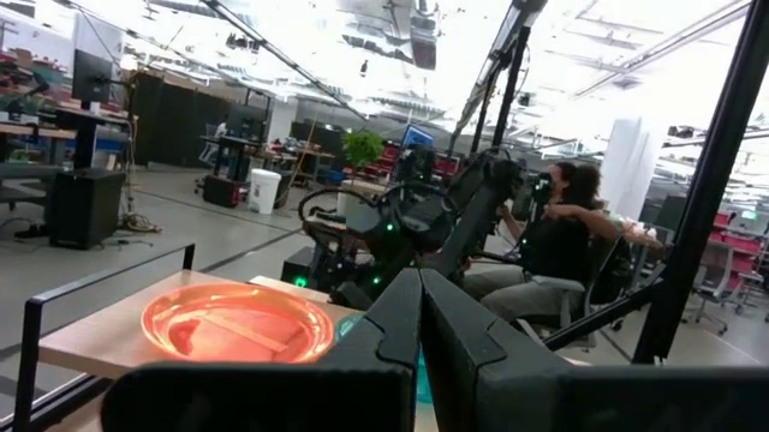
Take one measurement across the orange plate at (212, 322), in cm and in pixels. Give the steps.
True span ≈ 16.0 cm
Edge pixels: (142, 322), (331, 322)
Span in the image = 331 - 142 = 189 px
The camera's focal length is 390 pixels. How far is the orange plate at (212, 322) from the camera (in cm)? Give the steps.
Depth = focal length * true span / span in the image = 390 * 16.0 / 189 = 33.0 cm
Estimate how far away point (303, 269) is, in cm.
214.9
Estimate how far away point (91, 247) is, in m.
3.06
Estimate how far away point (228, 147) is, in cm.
544.4
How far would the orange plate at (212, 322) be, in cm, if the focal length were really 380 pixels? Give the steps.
Depth = focal length * true span / span in the image = 380 * 16.0 / 189 = 32.2 cm
